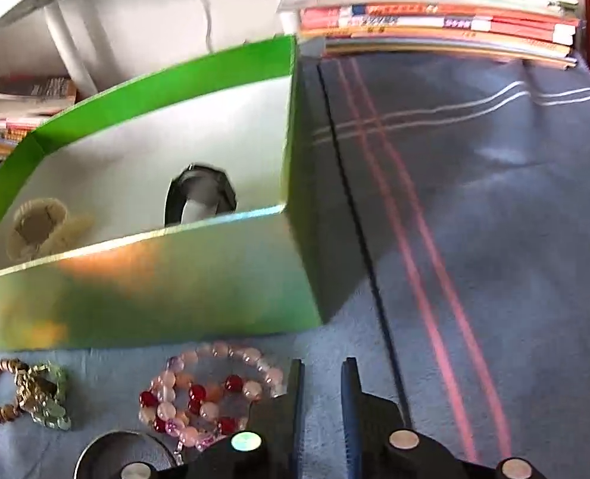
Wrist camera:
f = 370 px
Can you measure the surface at <262, 409> to the surface at <513, 216> (cm)? Leave out the unit. Answer: 16.7
Can you measure the surface at <518, 30> to the surface at <564, 177> (cm)? Leave out the unit. Answer: 21.1
Can you measure the surface at <559, 276> to the surface at <371, 185> (cm)? Leave out the unit. Answer: 11.8
So how far away from us is the surface at <371, 185> in this picture (cm)? Leave out the unit. Answer: 21.4
When you look at this picture and think about how far things are from the camera, which would you say is nearer, the surface at <387, 91> or the surface at <559, 276>? Answer: surface at <559, 276>
